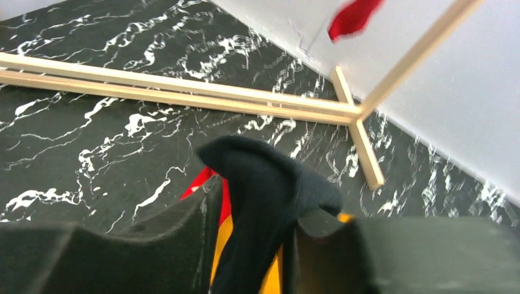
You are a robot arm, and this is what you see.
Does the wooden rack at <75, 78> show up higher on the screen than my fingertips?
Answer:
yes
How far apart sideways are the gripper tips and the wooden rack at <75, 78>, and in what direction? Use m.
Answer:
left by 0.24
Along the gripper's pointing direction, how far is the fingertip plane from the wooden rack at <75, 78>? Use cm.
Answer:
22
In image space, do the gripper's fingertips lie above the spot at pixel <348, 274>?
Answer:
yes
